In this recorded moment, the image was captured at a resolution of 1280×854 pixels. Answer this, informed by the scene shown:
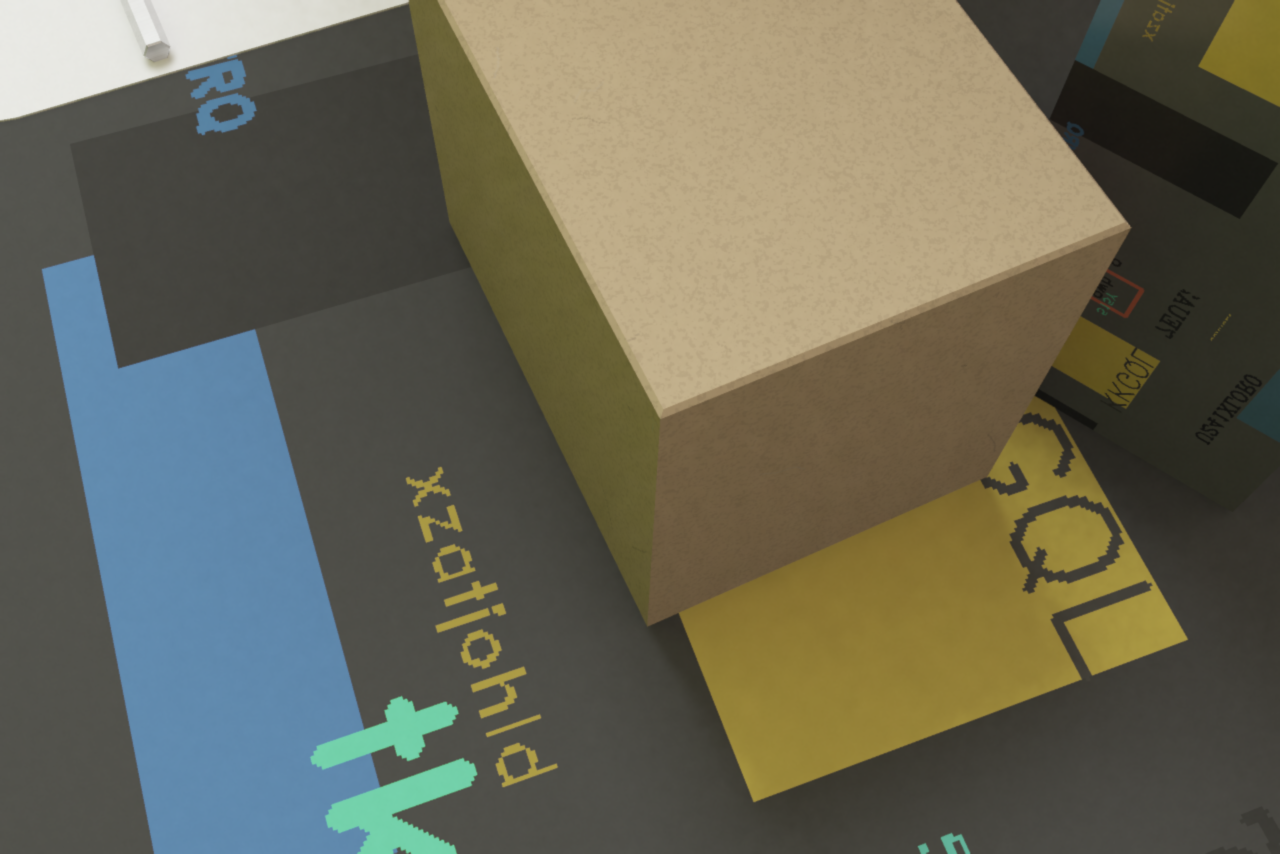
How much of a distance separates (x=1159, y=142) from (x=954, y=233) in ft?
0.137

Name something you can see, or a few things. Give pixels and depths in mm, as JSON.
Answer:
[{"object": "box", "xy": [759, 258], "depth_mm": 184}]

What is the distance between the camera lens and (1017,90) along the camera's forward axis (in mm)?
199

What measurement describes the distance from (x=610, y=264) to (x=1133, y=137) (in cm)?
8.6

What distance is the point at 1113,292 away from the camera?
0.233 metres

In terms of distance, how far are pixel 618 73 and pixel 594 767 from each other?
119 millimetres

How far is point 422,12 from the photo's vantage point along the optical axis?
0.222m

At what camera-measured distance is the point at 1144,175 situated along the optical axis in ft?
0.686

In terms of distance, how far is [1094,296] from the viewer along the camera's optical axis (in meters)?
0.237

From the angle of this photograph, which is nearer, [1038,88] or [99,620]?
[99,620]

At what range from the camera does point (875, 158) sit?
19.2 cm

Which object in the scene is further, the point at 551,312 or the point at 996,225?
the point at 551,312

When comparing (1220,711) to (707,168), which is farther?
(1220,711)

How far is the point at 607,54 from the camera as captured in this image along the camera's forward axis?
20.1 cm

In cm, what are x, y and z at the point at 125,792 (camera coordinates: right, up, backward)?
(-9.0, -6.4, -23.2)

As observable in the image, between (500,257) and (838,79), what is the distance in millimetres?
73

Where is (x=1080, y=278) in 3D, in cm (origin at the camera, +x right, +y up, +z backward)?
(6.5, 2.2, -19.6)

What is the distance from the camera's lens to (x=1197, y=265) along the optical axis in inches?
8.52
